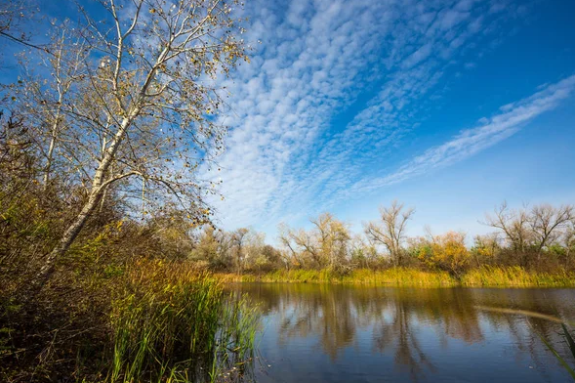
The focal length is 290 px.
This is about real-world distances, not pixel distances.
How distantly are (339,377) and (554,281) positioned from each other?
22.9 meters

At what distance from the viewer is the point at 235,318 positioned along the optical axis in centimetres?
779

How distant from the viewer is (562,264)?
22630 mm

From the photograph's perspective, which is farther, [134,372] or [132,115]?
[132,115]

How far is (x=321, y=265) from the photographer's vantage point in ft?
133

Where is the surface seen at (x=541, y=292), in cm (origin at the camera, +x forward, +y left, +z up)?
(1680, -1467, -585)

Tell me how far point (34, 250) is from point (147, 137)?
5.49 m

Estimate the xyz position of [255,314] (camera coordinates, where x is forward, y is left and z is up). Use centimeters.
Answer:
(1088, 121, -460)

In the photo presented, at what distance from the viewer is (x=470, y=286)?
2225 cm

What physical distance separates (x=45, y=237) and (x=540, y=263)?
30741mm

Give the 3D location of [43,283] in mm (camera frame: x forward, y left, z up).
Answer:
(3612, 3044, -1153)

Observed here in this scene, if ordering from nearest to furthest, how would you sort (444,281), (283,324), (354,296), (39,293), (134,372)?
(39,293) → (134,372) → (283,324) → (354,296) → (444,281)

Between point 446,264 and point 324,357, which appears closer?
point 324,357

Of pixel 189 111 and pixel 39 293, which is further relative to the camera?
pixel 189 111

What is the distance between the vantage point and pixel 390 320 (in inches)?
435

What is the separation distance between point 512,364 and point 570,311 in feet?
24.1

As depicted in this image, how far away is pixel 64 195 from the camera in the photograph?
19.8 ft

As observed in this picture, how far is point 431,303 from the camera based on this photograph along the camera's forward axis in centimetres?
1453

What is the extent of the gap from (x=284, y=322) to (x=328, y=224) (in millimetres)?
31168

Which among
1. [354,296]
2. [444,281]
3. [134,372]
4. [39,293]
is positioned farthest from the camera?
[444,281]

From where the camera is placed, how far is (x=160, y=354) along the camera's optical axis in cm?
623

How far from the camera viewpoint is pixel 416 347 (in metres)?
7.83

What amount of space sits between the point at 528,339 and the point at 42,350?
10.8m
